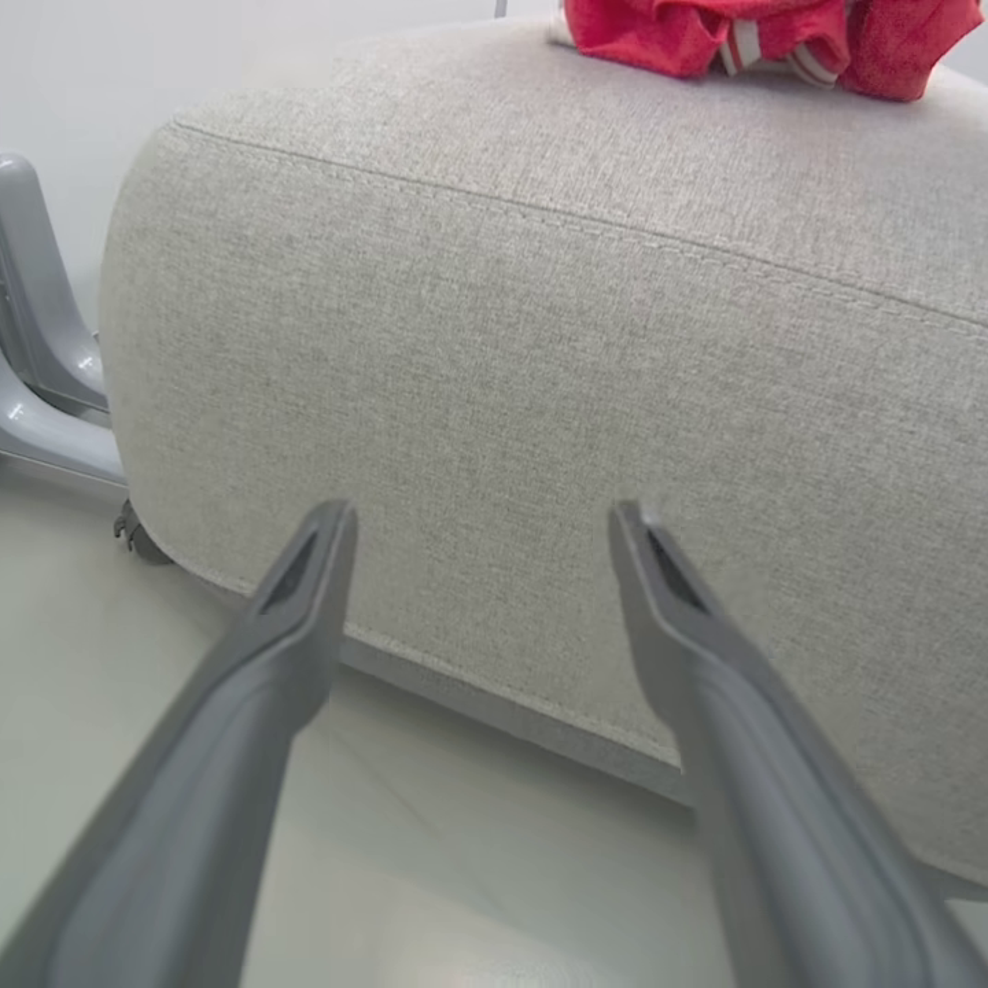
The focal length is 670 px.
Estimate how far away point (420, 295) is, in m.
0.23
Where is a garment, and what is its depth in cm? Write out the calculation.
Location: (867, 45)
Edges: (579, 50), (948, 50)
Size in pixels = 948 − 579 = 369 px
Real size ≈ 15.7 cm
Distance from the camera = focal length × real size ÷ size in pixels = 670 × 15.7 ÷ 369 = 28.5 cm
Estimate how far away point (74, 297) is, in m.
0.55
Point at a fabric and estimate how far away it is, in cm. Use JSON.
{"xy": [526, 283], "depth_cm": 22.1}
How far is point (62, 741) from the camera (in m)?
0.39
